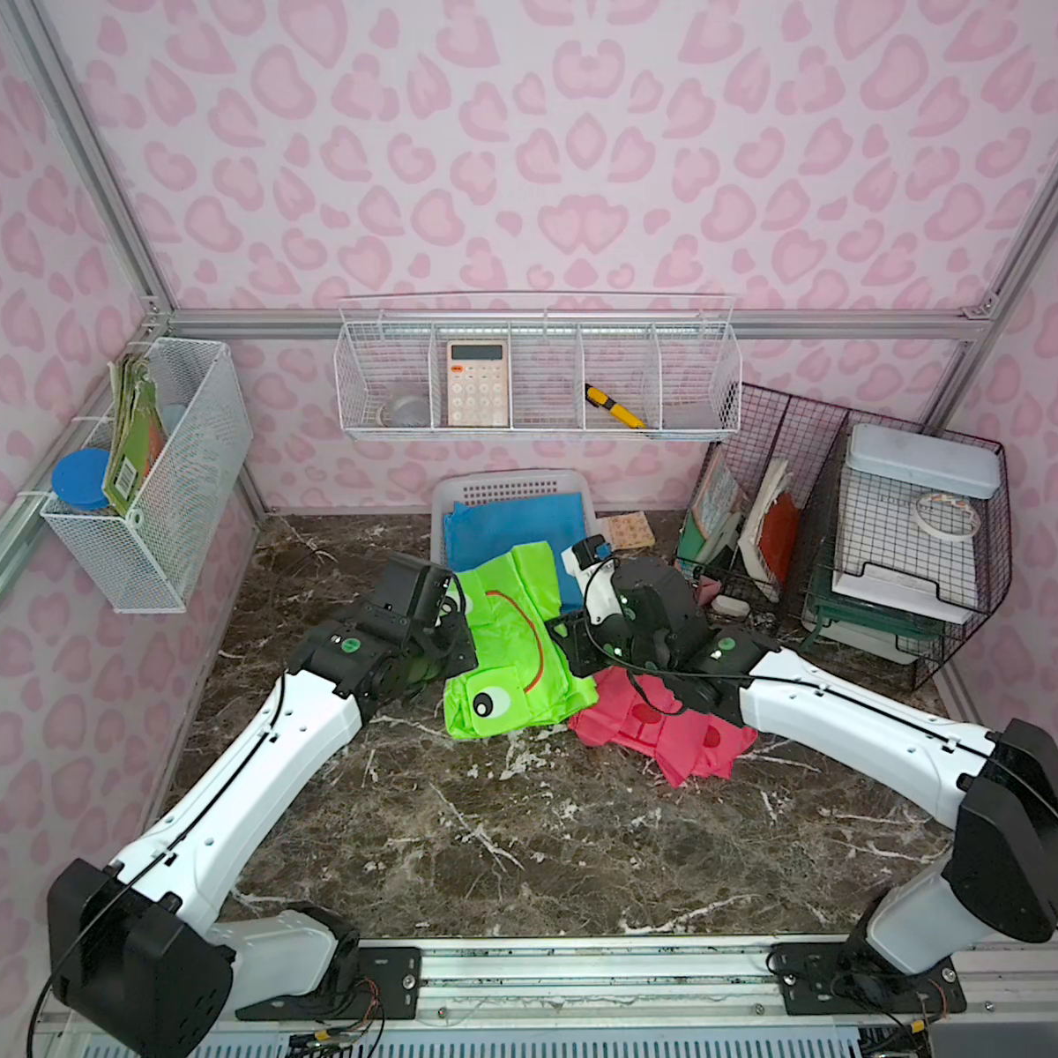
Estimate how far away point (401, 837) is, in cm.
85.8
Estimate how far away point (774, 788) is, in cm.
89.4
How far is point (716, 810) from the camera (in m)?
0.876
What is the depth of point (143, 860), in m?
0.416
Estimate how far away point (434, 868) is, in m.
0.836
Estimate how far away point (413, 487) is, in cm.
123.5
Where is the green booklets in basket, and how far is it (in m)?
(140, 428), 0.743 m
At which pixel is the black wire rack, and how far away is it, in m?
(881, 545), 0.898 m
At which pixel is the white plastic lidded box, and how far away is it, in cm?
(898, 535), 90.7 cm
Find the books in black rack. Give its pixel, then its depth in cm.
(770, 540), 107.6 cm
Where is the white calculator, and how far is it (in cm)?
(477, 390), 95.9 cm
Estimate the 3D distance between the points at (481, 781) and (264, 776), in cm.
48.3
